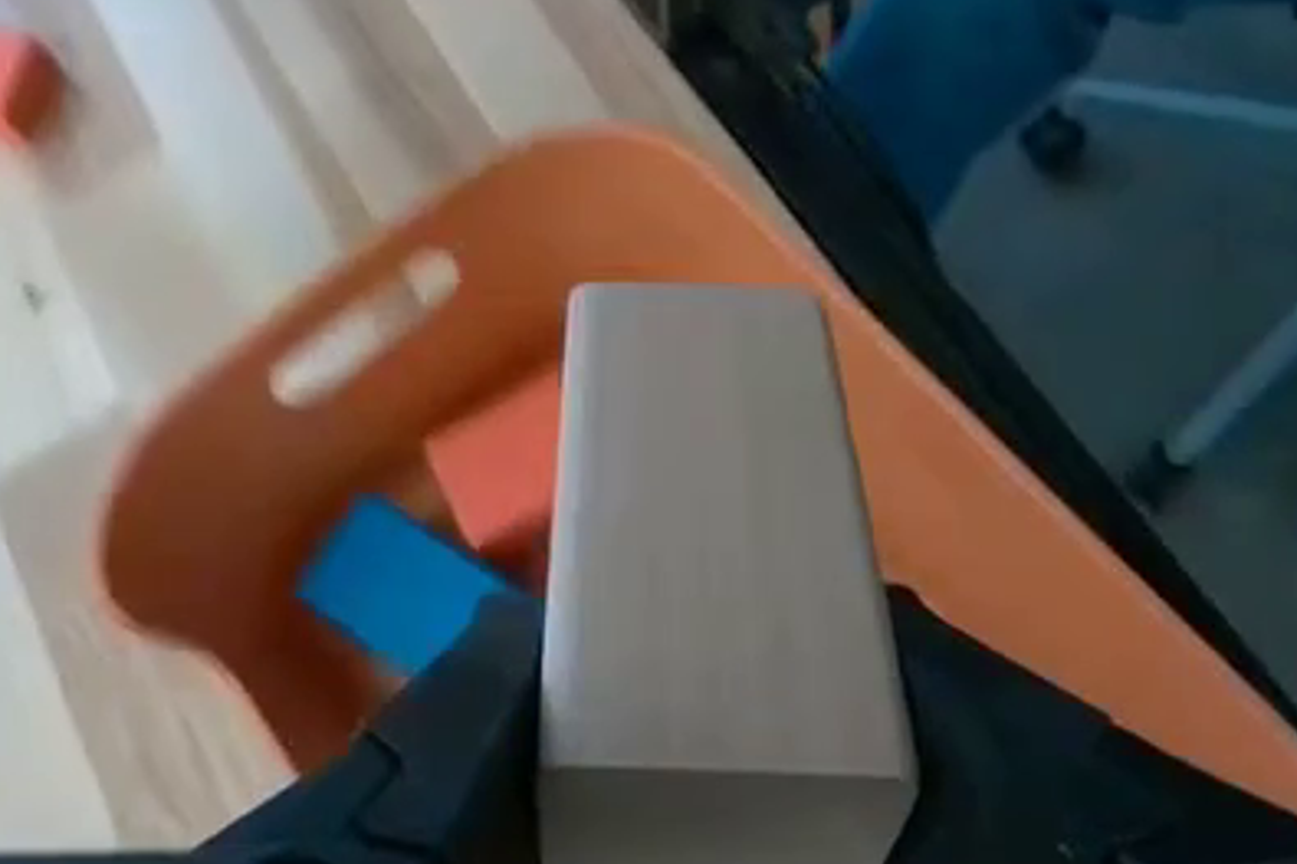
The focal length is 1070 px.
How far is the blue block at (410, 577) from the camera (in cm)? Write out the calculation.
Physical size ~ 3.0 cm
Edge pixels: (362, 647), (439, 536)
Size in the image = sqrt((439 - 362)**2 + (647 - 536)**2) = 135 px
Depth = focal length * physical size / size in the image = 1070 * 3.0 / 135 = 23.8 cm
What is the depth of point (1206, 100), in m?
1.073
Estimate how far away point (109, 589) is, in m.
0.200
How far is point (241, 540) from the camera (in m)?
0.234
